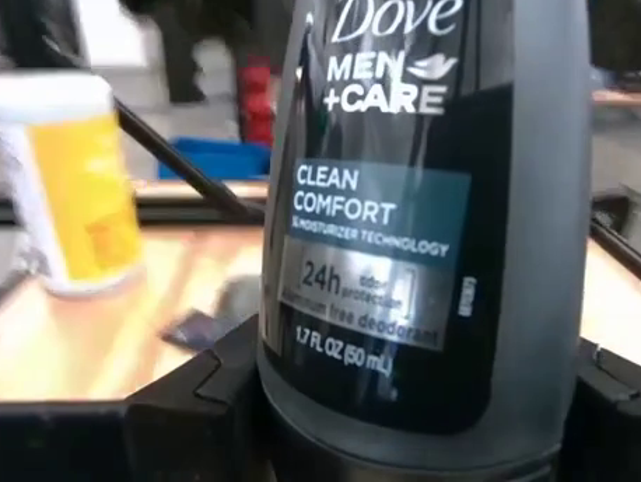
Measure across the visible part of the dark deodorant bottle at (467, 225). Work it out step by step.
Physical size: about 4.6 cm
Edges: (270, 214), (587, 232)
Size in the image = sqrt((587 - 270)^2 + (232 - 214)^2) = 318 px
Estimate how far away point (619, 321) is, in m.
0.466
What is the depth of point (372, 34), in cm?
6.1
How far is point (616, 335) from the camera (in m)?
0.447
